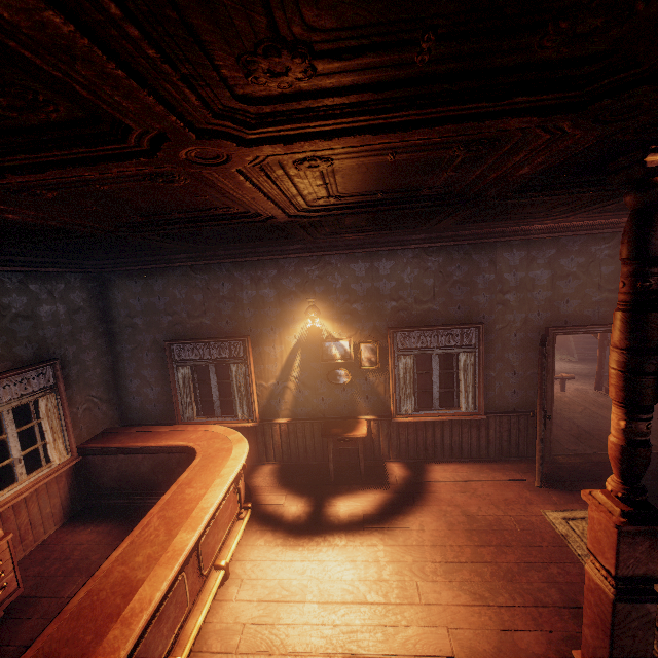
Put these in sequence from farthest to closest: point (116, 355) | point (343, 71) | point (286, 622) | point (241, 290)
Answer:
point (116, 355) > point (241, 290) > point (286, 622) > point (343, 71)

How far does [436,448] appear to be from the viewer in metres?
5.88

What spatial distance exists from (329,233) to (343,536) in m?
4.01

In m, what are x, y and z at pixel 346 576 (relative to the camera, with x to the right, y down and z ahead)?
(0.20, 2.82, 3.75)

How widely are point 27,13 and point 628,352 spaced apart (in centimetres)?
298

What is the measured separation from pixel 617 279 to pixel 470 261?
2305 millimetres

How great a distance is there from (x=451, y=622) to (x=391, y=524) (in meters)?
1.33

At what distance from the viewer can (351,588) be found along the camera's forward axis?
3598 millimetres

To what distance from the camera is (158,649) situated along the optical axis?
2.68 metres

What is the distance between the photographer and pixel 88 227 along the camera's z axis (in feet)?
9.55

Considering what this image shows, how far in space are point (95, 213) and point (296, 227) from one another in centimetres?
190

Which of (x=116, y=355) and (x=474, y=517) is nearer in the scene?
(x=474, y=517)

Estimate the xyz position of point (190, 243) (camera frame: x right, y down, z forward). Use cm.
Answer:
(-183, -114, 435)

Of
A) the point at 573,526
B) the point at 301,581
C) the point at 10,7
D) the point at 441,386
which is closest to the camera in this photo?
the point at 10,7

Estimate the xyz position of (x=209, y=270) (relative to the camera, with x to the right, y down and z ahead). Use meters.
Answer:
(-2.09, -1.02, 5.75)

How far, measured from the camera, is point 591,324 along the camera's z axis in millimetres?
5355

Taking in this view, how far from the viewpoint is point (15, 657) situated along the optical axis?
3143 millimetres

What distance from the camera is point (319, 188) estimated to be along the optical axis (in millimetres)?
2189

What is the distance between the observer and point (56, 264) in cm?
507

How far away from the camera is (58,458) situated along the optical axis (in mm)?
4918

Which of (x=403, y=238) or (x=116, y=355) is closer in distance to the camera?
(x=403, y=238)

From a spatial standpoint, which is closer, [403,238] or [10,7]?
[10,7]

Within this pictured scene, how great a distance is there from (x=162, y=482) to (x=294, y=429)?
2250 mm
